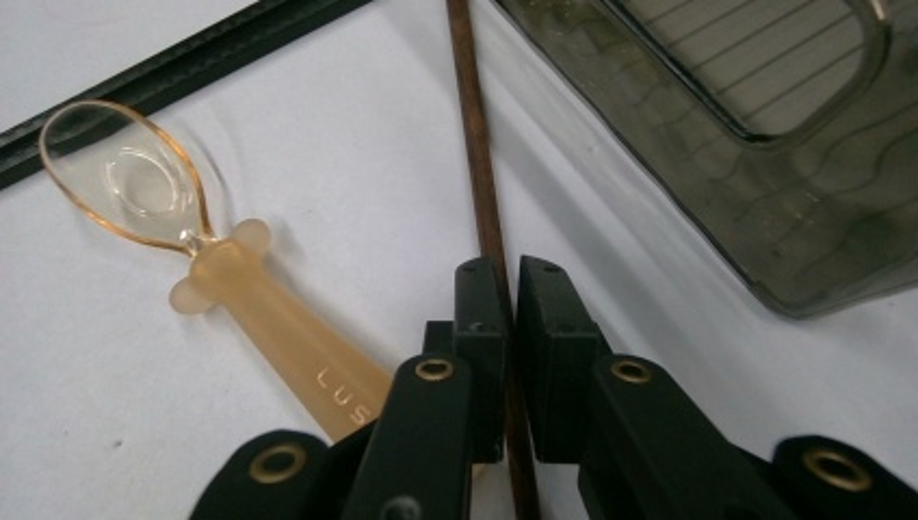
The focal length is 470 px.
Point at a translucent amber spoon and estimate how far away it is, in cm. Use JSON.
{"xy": [120, 167], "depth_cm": 12.5}
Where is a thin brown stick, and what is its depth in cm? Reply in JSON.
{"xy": [470, 81], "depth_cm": 13.7}
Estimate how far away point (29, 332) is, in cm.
11.0
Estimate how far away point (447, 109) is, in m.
0.135
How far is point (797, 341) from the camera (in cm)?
11.2
